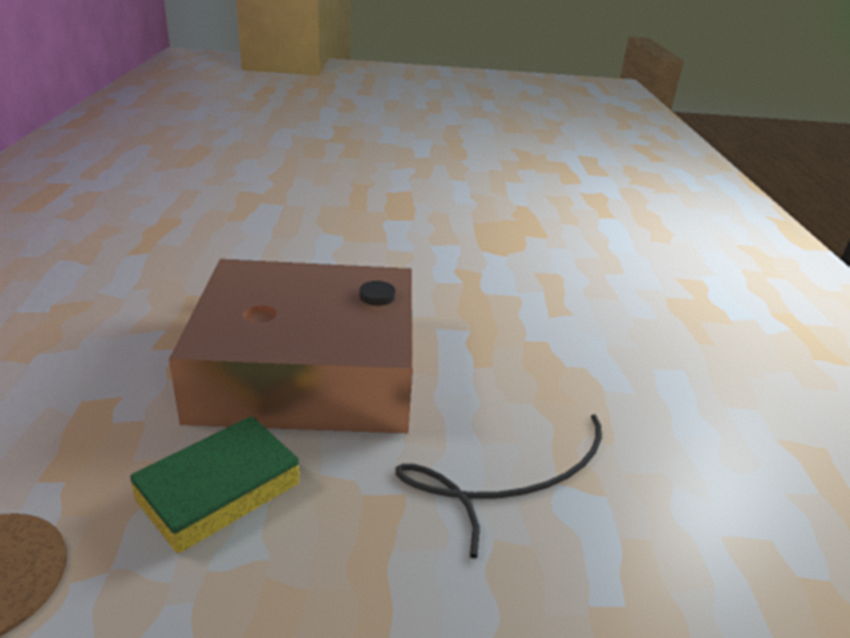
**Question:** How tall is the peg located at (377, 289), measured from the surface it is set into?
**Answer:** Roughly 0.7 centimeters.

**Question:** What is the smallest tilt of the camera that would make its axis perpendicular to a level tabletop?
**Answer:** Roughly 58°.

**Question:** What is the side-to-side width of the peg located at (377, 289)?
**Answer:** Roughly 3.1 centimeters.

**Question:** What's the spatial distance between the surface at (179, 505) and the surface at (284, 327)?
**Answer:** Roughly 15.9 centimeters.

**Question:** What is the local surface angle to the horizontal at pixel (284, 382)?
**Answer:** Roughly 90°.

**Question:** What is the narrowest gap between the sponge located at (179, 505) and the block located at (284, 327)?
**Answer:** Roughly 1.4 centimeters.

